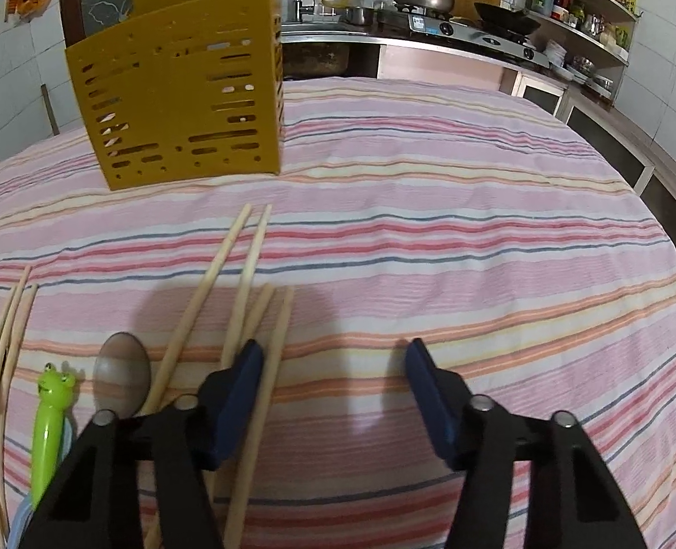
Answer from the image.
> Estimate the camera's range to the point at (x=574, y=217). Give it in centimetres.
Around 18.8 centimetres.
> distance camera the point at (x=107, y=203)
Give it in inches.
Roughly 7.0 inches from the viewpoint.
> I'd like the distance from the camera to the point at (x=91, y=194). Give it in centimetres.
Estimated at 18.6 centimetres.
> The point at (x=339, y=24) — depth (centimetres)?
The point at (x=339, y=24) sits about 90.3 centimetres away.
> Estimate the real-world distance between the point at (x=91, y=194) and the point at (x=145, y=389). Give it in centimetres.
About 19.1 centimetres, straight-line.
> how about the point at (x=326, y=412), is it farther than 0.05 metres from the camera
yes
